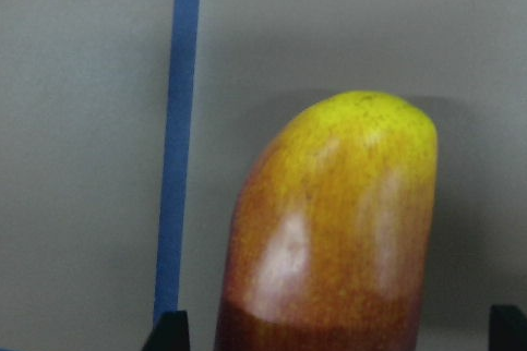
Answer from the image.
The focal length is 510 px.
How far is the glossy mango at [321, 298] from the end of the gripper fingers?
About 3.0 cm

